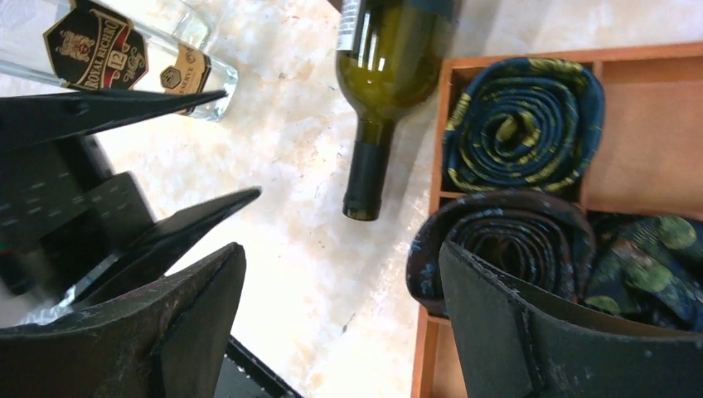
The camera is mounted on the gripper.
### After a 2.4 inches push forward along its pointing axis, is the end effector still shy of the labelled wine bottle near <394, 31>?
yes

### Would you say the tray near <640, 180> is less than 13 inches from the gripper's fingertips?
yes

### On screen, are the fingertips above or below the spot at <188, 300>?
above

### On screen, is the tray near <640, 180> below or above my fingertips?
above

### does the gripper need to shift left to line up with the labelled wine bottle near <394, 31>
no

